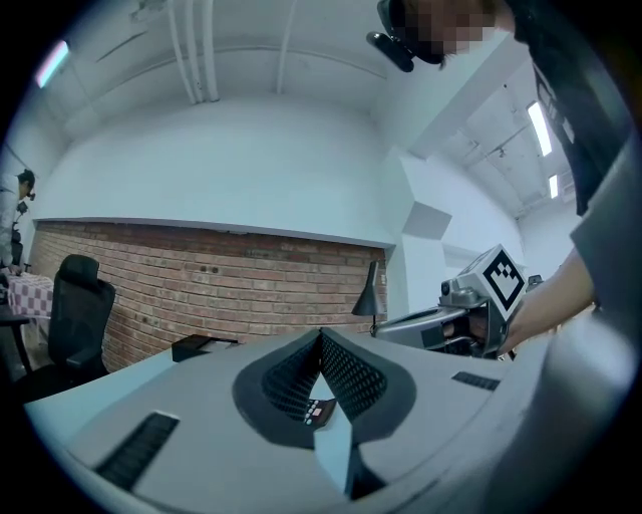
distance from camera to point (368, 216): 90.1 cm.
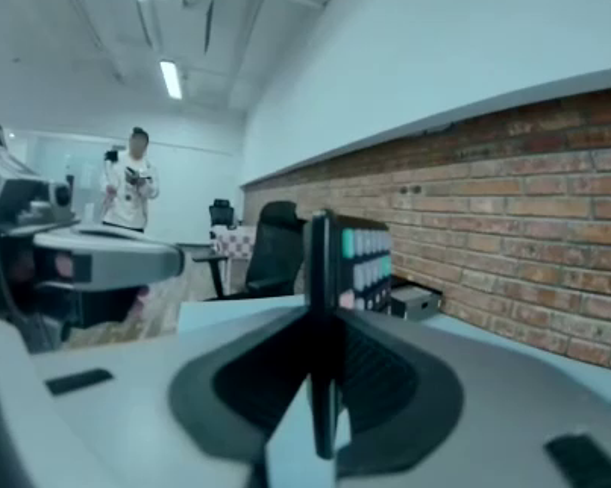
distance from camera to point (252, 323): 9.8 cm.
